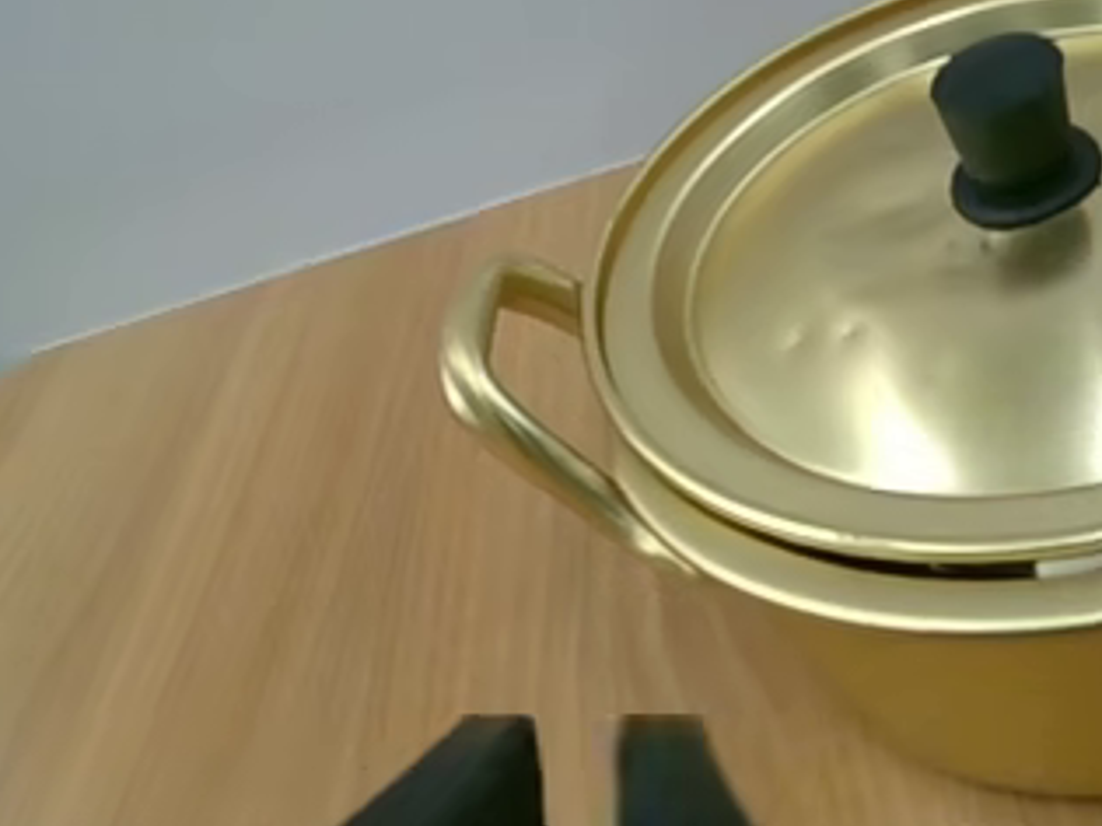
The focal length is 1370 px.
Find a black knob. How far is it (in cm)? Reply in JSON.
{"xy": [1002, 92], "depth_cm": 22.5}
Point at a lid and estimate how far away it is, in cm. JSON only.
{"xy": [1065, 257], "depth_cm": 22.6}
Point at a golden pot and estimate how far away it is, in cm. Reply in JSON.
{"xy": [1089, 460], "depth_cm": 19.7}
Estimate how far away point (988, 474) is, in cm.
20.2
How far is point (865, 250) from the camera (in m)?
0.24
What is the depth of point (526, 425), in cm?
23.4
